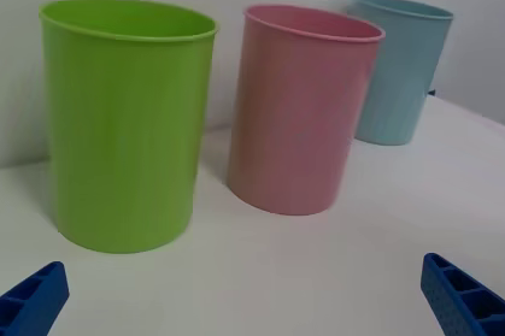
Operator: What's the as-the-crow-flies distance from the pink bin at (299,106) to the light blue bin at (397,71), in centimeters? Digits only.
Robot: 30.5
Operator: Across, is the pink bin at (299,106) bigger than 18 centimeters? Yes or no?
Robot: No.
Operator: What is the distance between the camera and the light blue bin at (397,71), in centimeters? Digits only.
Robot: 74.6
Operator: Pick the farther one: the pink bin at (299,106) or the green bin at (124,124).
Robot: pink bin
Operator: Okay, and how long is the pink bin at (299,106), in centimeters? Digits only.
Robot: 26.6
